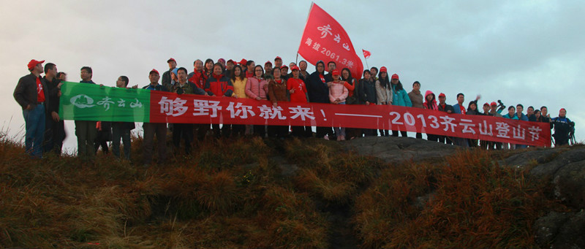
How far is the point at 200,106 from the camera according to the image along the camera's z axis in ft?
36.4

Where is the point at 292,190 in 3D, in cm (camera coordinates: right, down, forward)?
(1, 129, 866)

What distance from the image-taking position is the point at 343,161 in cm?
966

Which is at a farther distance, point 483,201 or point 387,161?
point 387,161

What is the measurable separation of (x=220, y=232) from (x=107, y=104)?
4750 millimetres

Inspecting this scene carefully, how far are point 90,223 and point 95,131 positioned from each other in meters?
3.95

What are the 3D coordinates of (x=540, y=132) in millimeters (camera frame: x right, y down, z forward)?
(8263, 269, 14711)

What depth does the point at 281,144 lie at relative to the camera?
38.0ft

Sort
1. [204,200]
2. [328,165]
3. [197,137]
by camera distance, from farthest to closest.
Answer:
1. [197,137]
2. [328,165]
3. [204,200]

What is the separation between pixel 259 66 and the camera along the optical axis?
39.4 feet

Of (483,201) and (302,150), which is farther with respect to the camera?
(302,150)

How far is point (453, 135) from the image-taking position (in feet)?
43.5

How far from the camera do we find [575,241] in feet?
18.4

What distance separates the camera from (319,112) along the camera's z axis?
12.2m

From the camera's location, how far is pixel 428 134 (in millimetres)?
13258

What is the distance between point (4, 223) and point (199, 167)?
13.2 feet

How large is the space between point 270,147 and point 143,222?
4.31 meters

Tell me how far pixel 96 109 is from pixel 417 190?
284 inches

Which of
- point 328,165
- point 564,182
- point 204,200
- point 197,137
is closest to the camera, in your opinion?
point 564,182

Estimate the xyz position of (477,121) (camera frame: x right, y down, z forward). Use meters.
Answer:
(5.74, -0.09, 13.70)

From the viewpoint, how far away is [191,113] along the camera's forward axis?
10969 mm

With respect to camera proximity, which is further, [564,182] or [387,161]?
[387,161]

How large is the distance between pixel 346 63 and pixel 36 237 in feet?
34.6
